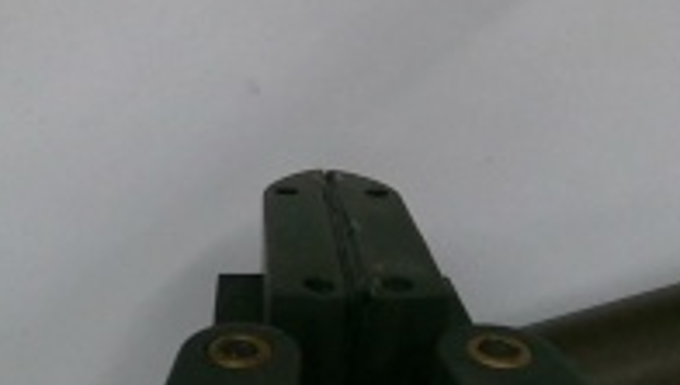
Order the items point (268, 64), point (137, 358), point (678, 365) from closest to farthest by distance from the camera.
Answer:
point (678, 365), point (137, 358), point (268, 64)

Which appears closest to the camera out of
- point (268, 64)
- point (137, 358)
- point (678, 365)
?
point (678, 365)

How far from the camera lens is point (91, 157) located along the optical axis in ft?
0.429

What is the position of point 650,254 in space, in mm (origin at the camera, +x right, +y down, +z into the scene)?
(48, 10, 120)

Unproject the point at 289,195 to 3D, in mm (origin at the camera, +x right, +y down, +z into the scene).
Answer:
(-7, 1, 106)

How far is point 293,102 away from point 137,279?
0.041 m

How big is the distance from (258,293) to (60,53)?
0.248ft

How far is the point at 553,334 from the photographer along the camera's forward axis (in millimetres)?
96

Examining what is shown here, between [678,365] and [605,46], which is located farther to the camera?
[605,46]

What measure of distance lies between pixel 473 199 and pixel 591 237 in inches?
0.75

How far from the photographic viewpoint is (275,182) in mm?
125

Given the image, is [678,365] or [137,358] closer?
[678,365]

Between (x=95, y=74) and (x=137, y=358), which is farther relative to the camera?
(x=95, y=74)

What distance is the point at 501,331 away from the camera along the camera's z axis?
0.257ft

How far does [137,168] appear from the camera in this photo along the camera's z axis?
130 millimetres

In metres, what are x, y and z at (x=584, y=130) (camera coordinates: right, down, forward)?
(0.040, -0.010, 0.129)

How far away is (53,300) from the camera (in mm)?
120

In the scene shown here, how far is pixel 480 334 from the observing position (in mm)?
77

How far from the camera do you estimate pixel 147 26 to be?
142 mm

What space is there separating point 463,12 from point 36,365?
96 mm

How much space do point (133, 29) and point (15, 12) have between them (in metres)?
0.025

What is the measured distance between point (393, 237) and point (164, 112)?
0.195ft

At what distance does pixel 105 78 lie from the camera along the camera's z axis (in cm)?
13.8
